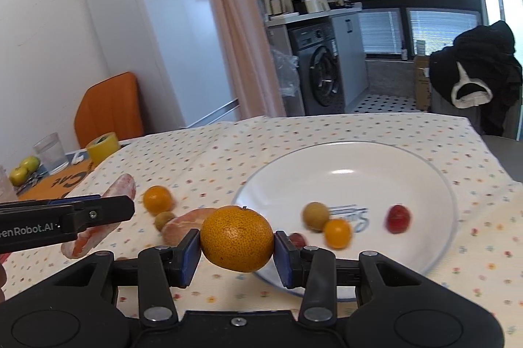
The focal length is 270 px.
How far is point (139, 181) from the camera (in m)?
0.43
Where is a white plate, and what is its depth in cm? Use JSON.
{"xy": [424, 181], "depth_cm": 21.8}
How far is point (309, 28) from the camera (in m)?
1.56
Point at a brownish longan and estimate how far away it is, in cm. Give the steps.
Location: (316, 216)
Edges: (307, 228), (322, 203)
Size in pixels = √((322 − 307)² + (228 − 203)²) = 29 px
True size ≈ 2.7 cm
Distance from the camera = focal length × true size ÷ size in pixels = 270 × 2.7 ÷ 29 = 25.1 cm
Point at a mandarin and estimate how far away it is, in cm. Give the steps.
Location: (237, 239)
Edges: (230, 270), (243, 207)
Size in pixels = √((243 − 230)² + (270 − 207)²) = 64 px
True size ≈ 3.2 cm
Distance from the camera = focal length × true size ÷ size in pixels = 270 × 3.2 ÷ 64 = 13.5 cm
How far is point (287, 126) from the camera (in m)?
0.47
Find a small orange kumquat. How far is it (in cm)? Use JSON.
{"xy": [338, 233], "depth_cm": 20.9}
